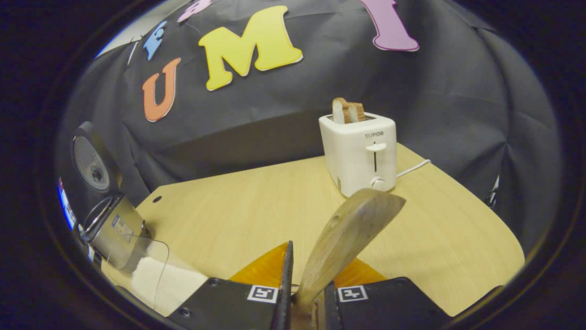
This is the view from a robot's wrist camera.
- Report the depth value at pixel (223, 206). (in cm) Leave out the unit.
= 43.0
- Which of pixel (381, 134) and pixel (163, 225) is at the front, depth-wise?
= pixel (381, 134)
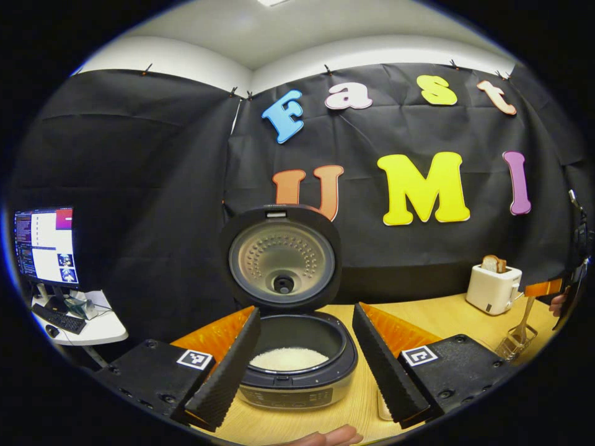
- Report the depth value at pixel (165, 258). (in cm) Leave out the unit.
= 69.9
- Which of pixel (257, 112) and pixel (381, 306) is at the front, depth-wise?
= pixel (381, 306)
